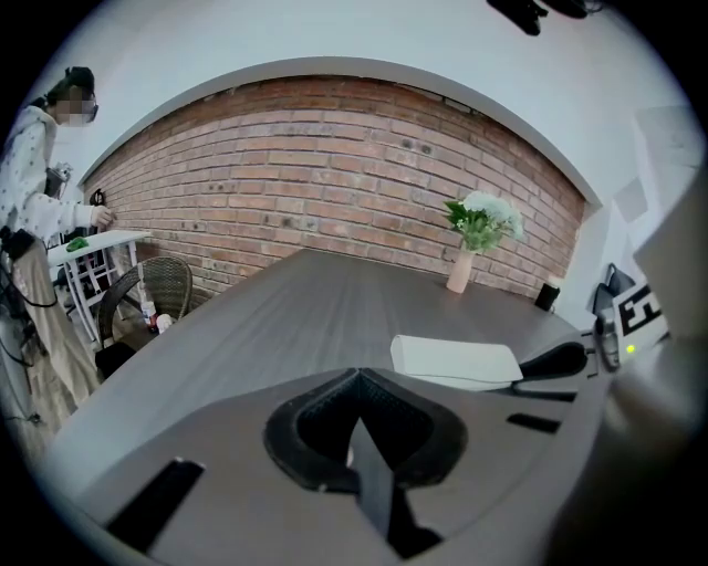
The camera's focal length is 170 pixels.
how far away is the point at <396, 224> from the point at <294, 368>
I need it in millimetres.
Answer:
Roughly 558 millimetres
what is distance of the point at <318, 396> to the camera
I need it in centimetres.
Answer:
Roughly 7.0 centimetres
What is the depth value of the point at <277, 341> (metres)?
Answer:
Roughly 0.175 metres
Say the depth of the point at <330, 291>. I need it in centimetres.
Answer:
Roughly 32.0 centimetres
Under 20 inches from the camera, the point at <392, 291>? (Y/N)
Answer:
Y
